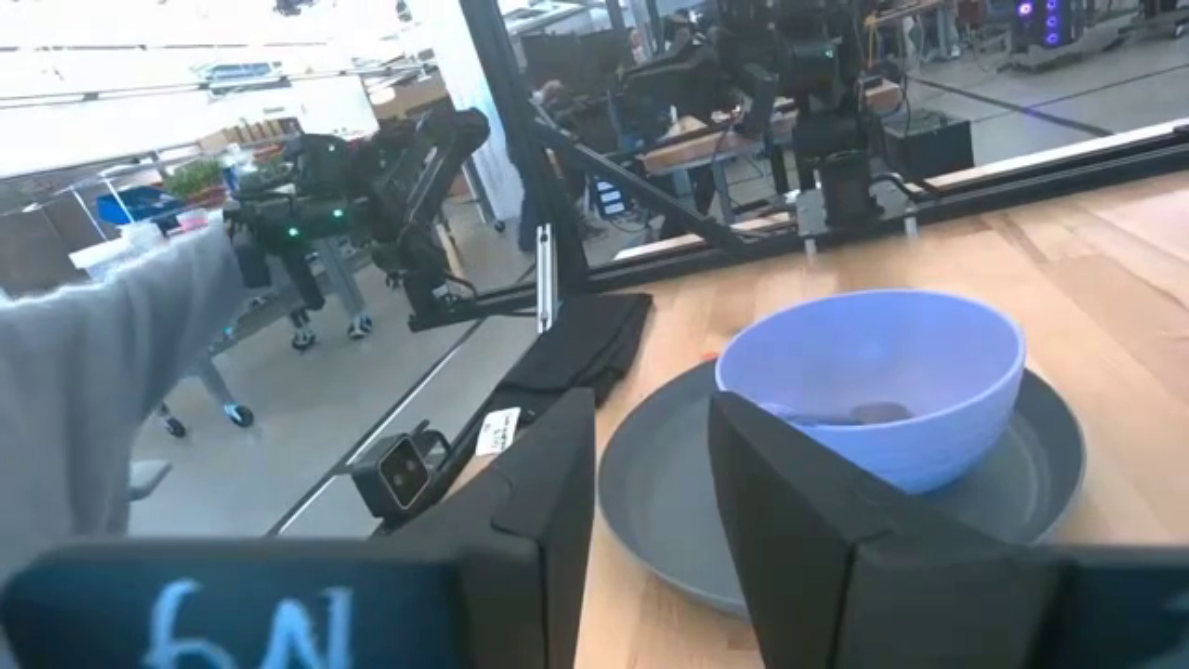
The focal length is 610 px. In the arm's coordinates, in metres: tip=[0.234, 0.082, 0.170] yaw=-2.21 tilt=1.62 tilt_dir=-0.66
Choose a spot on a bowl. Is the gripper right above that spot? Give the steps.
Bowl: pixel (874, 381)
Spot straight below the gripper: below the picture
Offset right in the picture ≈ 0.128 m
Offset up in the picture ≈ 0.256 m
Picture right, in the arm's axes = (cos(yaw), sin(yaw)) = (cos(-2.21), sin(-2.21)) = (-0.597, -0.803)
Picture up, in the arm's axes = (-sin(yaw), cos(yaw)) = (0.803, -0.597)
Move = offset right × picture right + offset up × picture up = 0.128 × (-0.597, -0.803) + 0.256 × (0.803, -0.597) = (0.129, -0.256) m
Target = tip + move = (0.234, 0.082) + (0.129, -0.256) = (0.363, -0.174) m
Distance to move = √(0.129² + (-0.256)²) = 0.287 m
Lined up (within 0.02 m)? 0.287 ≥ 0.02, so no
